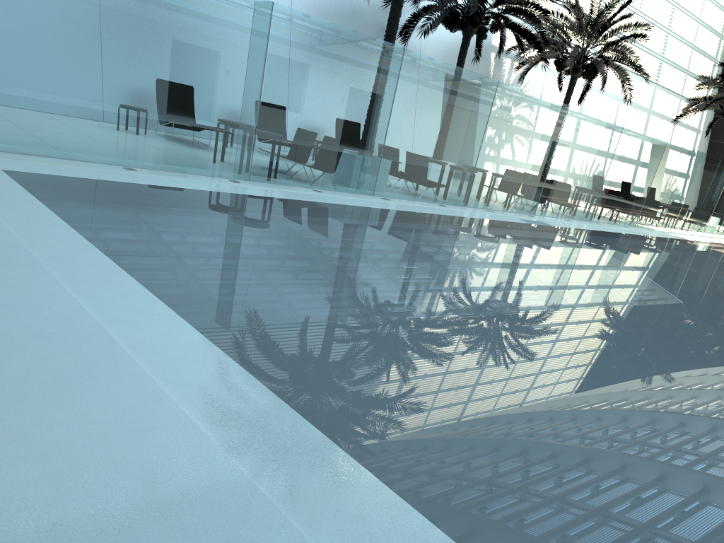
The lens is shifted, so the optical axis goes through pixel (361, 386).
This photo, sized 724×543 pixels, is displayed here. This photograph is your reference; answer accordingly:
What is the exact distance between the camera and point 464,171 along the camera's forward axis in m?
13.6

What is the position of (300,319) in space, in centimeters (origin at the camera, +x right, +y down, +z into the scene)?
(-46, -49, 460)

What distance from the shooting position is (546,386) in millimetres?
4435

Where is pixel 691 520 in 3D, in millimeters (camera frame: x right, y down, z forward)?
(1659, 673, 3100)

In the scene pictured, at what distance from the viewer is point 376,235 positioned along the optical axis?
8521mm

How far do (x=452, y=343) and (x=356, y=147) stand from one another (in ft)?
25.6

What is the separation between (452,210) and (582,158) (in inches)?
213

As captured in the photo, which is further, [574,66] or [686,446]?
[574,66]

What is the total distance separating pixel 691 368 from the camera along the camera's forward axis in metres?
5.73

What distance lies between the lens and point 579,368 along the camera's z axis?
500 cm

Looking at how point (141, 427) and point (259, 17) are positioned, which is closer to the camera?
point (141, 427)

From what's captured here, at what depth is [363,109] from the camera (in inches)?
441

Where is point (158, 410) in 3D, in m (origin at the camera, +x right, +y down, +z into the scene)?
(-0.95, 0.11, 2.87)

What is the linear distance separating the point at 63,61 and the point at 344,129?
4768 millimetres

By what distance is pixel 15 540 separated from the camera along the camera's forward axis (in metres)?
1.94

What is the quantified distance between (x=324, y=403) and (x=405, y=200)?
10.2 m

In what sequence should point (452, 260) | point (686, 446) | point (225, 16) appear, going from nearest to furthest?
point (686, 446)
point (452, 260)
point (225, 16)

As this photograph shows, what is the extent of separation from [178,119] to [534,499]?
849 cm

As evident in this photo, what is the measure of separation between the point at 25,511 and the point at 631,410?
12.5 feet

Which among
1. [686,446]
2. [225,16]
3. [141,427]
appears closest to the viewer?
[141,427]

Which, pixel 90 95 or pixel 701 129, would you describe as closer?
pixel 90 95

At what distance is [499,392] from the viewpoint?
413 cm

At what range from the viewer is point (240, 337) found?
402cm
